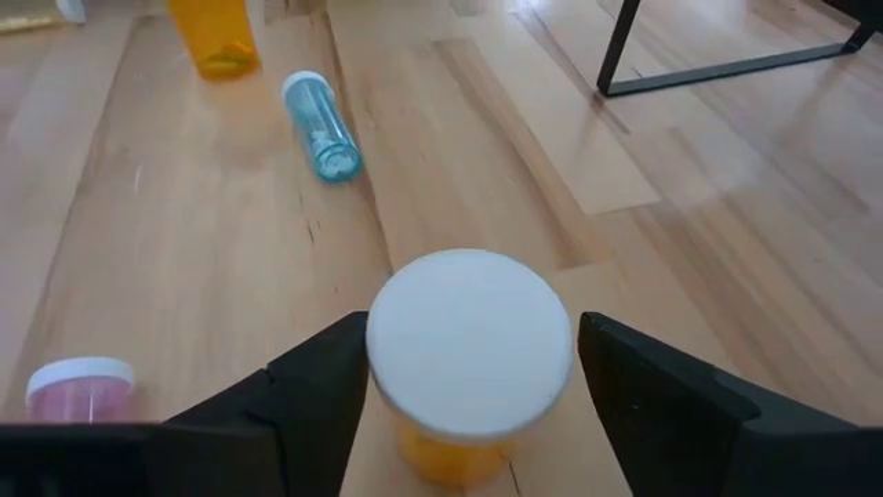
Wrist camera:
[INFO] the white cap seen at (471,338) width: 4.3 cm
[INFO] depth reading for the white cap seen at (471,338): 9.3 cm
